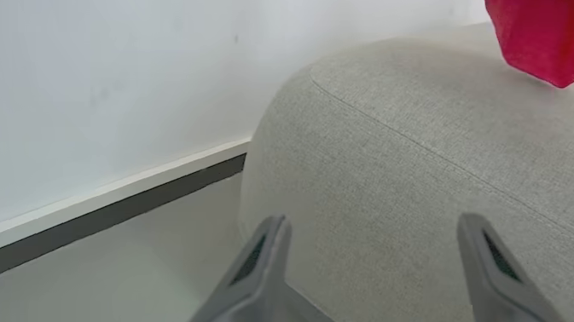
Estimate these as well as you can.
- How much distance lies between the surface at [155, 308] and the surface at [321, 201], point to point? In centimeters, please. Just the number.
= 29.3
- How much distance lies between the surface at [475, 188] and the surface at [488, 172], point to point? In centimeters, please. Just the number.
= 1.8
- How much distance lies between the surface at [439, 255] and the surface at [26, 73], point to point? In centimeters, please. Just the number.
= 44.5
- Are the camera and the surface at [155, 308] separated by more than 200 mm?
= yep
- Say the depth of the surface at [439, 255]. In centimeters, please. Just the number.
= 32.5
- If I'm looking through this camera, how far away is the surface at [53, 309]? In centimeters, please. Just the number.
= 52.7
